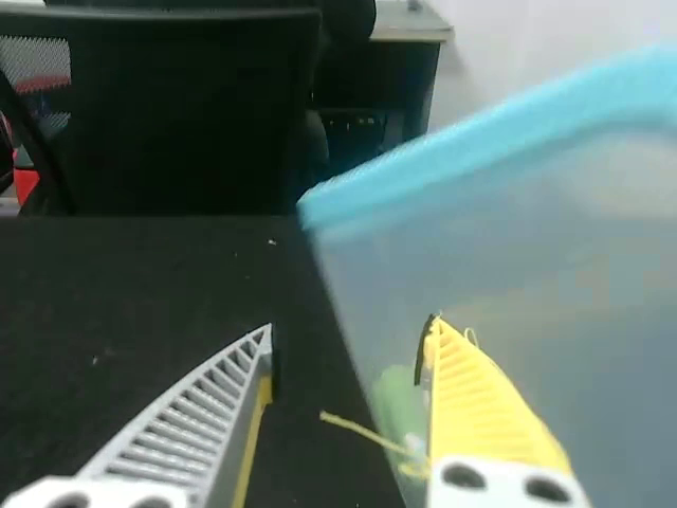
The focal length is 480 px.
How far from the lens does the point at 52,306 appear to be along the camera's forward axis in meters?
0.407

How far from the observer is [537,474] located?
0.255 feet

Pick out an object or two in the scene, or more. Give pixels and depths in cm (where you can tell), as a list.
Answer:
- dark chair [159,105]: 63.6 cm
- pouch wall [529,243]

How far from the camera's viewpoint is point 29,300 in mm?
413

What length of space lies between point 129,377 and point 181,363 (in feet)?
0.119

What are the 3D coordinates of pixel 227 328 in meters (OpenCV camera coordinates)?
(-0.080, 0.065, 0.389)

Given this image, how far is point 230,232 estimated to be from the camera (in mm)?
501

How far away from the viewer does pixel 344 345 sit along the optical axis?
1.232 feet

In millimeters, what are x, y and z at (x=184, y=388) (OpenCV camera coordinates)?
(-27, 27, 93)

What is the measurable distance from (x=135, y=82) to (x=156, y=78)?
0.091 feet

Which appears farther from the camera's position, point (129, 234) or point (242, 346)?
point (129, 234)

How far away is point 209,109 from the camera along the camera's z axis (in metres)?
0.638

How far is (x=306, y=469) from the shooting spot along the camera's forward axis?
0.962 ft

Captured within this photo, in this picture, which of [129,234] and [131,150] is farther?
[131,150]

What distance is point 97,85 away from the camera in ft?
2.056

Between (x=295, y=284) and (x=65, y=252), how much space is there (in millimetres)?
230

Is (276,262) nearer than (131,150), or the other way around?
(276,262)

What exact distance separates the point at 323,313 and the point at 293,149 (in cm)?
34.3
